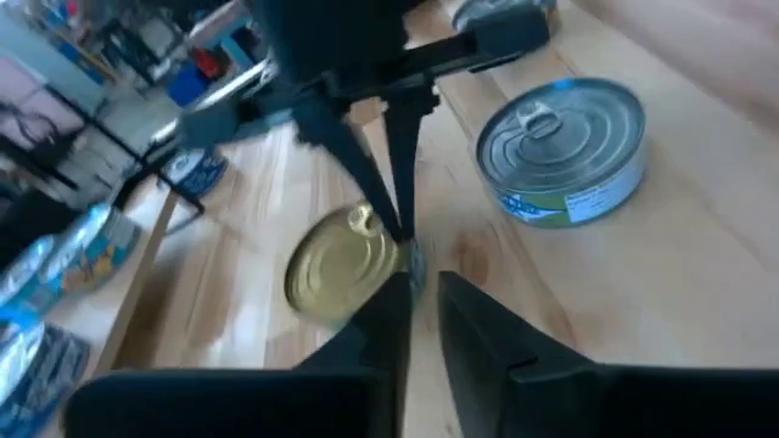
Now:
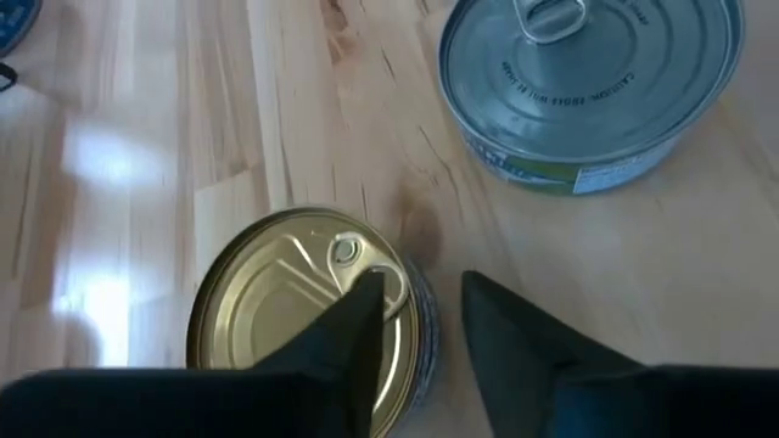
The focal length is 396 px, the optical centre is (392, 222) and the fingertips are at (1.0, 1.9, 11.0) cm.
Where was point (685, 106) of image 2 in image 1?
[622, 153]
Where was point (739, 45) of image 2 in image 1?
[645, 118]
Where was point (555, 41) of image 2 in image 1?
[544, 136]
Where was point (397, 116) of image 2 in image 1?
[456, 199]
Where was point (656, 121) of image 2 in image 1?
[606, 163]
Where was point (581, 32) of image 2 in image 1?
[558, 129]
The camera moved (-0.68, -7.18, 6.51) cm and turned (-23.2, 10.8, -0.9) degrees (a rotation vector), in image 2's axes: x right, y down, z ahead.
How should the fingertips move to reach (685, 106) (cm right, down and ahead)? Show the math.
In image 1: (622, 153)
Lens distortion: small
Without the rotation = (622, 153) rotated by (23.2, -10.8, 0.9) degrees = (560, -16)
Shift in x = 560 - 685 = -125 px
Pixels from centre = 560 - 392 = 168 px
Depth = (focal length · move right - pixels from centre · move ahead) / shift = (396 · (-0.68) - 168 · 6.51) / (-125) = (-269.28 - 1093.68) / (-125) = -1362.96 / (-125) = 10.9 cm
Right of the camera = (x - centre x) · depth / focal length = (685 - 392) · 10.9 / 396 = 8.1 cm
Down from the camera = (y - centre y) · depth / focal length = (106 - 222) · 10.9 / 396 = -3.2 cm
Offset = (right, down, depth) - fingertips = (8.1, -3.2, 10.9) - (1.0, 1.9, 11.0) = (7.1, -5.1, -0.1) cm
If I closed now, would that point be between the fingertips? no
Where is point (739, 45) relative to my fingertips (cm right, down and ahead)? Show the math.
In image 1: (645, 118)
Lens distortion: small
Without the rotation = (645, 118) rotated by (23.2, -10.8, 0.9) degrees = (591, -58)
Shift in x = 591 - 739 = -148 px
Pixels from centre = 591 - 392 = 199 px
Depth = (focal length · move right - pixels from centre · move ahead) / shift = (396 · (-0.68) - 199 · 6.51) / (-148) = (-269.28 - 1295.49) / (-148) = -1564.77 / (-148) = 10.6 cm
Right of the camera = (x - centre x) · depth / focal length = (739 - 392) · 10.6 / 396 = 9.3 cm
Down from the camera = (y - centre y) · depth / focal length = (45 - 222) · 10.6 / 396 = -4.7 cm
Offset = (right, down, depth) - fingertips = (9.3, -4.7, 10.6) - (1.0, 1.9, 11.0) = (8.3, -6.6, -0.4) cm
If I closed now, would that point be between the fingertips? no
